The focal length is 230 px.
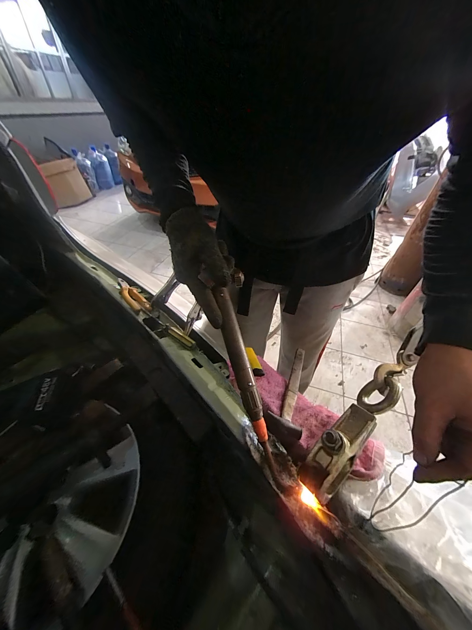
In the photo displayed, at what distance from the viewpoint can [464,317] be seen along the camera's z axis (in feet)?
0.80

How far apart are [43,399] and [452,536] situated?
0.68 m

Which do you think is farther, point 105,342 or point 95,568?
point 105,342

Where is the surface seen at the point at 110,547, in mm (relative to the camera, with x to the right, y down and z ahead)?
(-224, 413, 402)

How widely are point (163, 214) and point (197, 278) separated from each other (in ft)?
0.42

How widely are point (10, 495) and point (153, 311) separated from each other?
16.63 inches

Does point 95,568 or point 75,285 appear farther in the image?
point 75,285

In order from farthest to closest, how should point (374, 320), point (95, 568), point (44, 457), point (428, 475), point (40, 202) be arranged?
point (374, 320), point (40, 202), point (44, 457), point (95, 568), point (428, 475)

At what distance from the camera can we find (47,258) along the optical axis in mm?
765

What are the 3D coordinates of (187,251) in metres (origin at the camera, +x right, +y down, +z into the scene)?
(-0.068, -0.088, 0.317)

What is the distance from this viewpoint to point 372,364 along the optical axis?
136.4 centimetres

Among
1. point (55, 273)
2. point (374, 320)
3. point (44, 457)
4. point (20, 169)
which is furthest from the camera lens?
point (374, 320)

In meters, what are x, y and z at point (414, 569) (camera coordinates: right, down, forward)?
(0.190, 0.271, 0.242)

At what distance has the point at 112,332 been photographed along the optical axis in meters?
0.82

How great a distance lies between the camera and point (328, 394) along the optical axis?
3.971 ft

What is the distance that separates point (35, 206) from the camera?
2.351 ft

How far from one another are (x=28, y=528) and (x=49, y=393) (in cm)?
24.2

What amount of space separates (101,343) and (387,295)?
2047 mm

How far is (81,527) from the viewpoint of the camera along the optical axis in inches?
16.30

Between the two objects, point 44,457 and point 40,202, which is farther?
point 40,202

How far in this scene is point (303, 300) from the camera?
587mm

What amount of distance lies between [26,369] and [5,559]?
18.51 inches

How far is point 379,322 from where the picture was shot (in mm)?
1643
